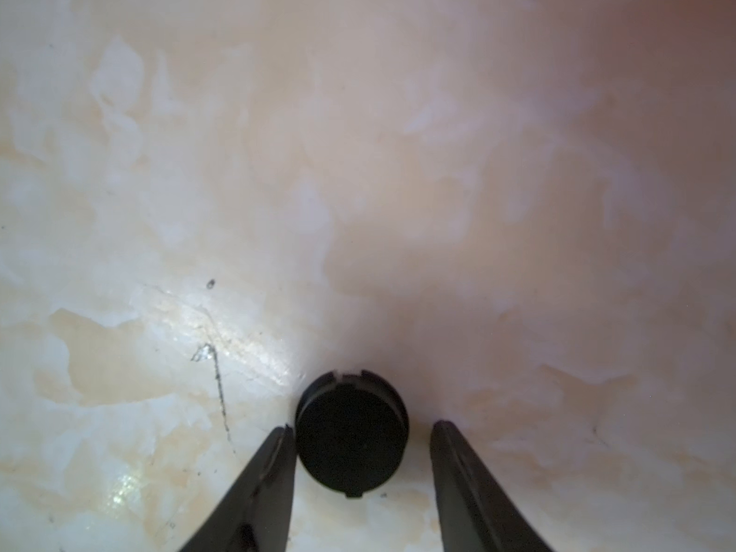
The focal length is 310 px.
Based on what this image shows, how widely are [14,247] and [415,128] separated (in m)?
0.126

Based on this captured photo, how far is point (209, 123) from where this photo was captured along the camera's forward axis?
0.287 feet

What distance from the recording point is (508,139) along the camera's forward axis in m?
0.087

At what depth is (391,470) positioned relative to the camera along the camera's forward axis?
94 millimetres

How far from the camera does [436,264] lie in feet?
0.305

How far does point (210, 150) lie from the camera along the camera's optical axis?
8.9 centimetres

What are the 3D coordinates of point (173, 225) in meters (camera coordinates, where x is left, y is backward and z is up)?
(0.058, -0.092, 0.014)

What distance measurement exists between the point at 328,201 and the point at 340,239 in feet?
0.036

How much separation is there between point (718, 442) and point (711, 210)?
2.65 inches

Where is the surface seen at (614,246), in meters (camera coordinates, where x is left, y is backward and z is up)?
(-0.071, -0.092, 0.008)

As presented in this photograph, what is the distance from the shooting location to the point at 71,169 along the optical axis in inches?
3.55

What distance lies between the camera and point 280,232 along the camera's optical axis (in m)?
0.092

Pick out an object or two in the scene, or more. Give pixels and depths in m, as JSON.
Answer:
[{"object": "black plug", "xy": [352, 442], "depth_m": 0.092}]

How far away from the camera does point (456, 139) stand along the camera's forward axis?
0.287 feet

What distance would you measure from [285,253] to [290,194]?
16 millimetres
